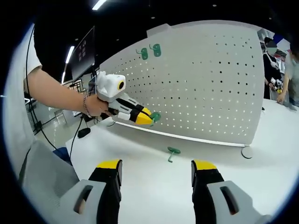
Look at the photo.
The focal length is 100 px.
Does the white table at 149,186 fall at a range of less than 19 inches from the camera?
Yes.
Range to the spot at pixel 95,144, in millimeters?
389 millimeters.
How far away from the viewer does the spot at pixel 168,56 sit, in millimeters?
259 millimeters.
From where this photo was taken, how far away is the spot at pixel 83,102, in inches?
9.6 inches.
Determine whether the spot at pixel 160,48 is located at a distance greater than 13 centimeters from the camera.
Yes.
